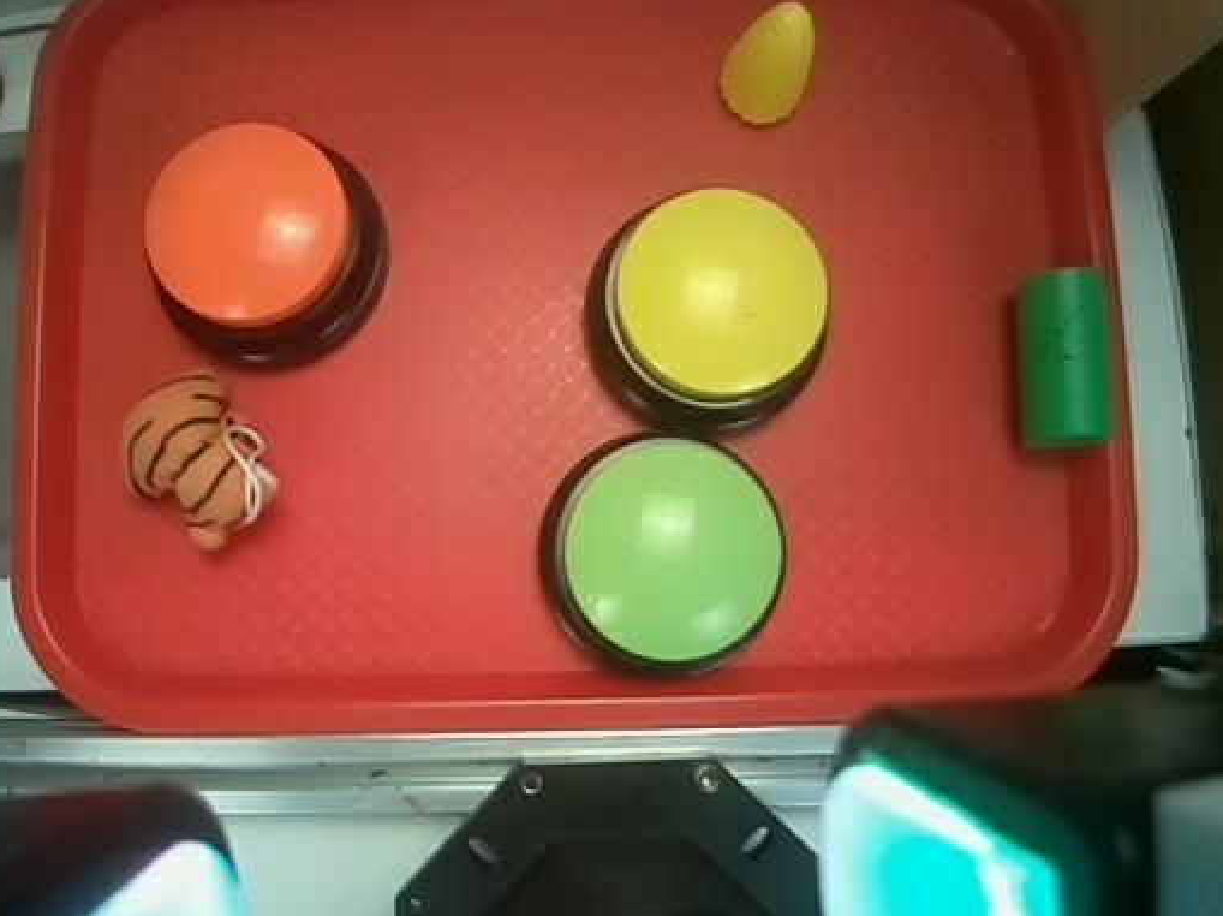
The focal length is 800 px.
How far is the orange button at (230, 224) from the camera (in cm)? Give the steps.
True size ≈ 7.1 cm
Endpoints: (145, 224), (349, 224)
Apparent size = 349 - 145 = 204 px
Distance = focal length × true size / apparent size = 800 × 7.1 / 204 = 27.8 cm
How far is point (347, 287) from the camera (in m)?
0.274
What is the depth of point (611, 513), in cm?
25.9
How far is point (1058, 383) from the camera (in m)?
0.279
